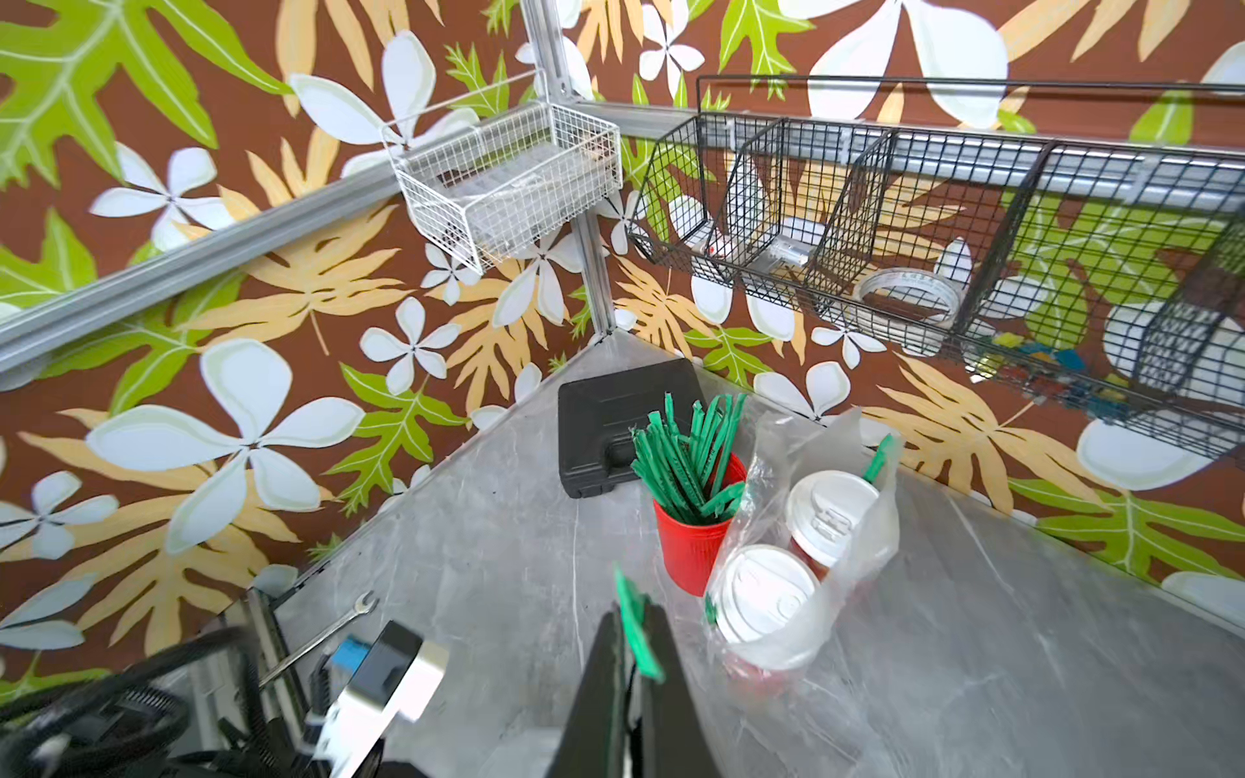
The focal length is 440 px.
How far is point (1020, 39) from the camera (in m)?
0.331
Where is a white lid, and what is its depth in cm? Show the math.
Location: (767, 585)
Opposite edges: (722, 631), (792, 553)
Size in pixels = sqrt((792 - 722)**2 + (631 - 553)**2) = 105 px
Actual size ~ 8.4 cm
Distance = focal length * actual size / size in pixels = 440 * 8.4 / 105 = 35.2 cm
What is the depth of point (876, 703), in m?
0.438
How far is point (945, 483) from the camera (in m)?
0.603
